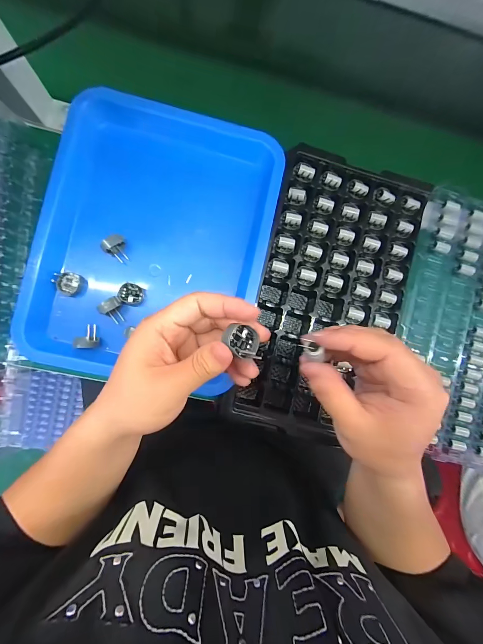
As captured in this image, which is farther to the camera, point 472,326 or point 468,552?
point 468,552

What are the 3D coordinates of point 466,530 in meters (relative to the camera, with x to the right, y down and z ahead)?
(0.510, 0.472, 0.660)

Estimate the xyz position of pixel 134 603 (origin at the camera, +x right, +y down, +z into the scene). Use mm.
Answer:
(-68, 178, 185)

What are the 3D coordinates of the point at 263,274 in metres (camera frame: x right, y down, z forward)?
(0.027, -0.058, 0.360)

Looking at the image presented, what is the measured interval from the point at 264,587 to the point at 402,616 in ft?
0.373

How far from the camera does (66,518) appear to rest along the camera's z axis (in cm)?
26.1

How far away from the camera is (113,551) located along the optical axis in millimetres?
214

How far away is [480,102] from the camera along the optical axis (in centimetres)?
122.3

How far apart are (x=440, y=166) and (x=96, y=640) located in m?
1.814

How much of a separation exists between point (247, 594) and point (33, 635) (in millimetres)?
139

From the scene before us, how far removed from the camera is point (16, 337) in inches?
12.89

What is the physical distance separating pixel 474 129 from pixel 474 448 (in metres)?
1.474

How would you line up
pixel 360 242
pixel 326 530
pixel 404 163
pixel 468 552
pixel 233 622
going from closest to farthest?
pixel 233 622
pixel 326 530
pixel 360 242
pixel 468 552
pixel 404 163

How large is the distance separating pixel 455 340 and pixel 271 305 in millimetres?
263

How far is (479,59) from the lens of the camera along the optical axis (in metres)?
1.210

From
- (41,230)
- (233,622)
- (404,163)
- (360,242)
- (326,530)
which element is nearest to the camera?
(233,622)

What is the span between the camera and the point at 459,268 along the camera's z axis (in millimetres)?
407

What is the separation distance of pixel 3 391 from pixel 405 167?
1.961 m

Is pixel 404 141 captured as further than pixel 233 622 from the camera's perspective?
Yes

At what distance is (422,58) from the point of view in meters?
1.392

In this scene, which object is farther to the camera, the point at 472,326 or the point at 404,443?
the point at 472,326

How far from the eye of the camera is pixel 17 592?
0.652 feet

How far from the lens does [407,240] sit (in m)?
0.394
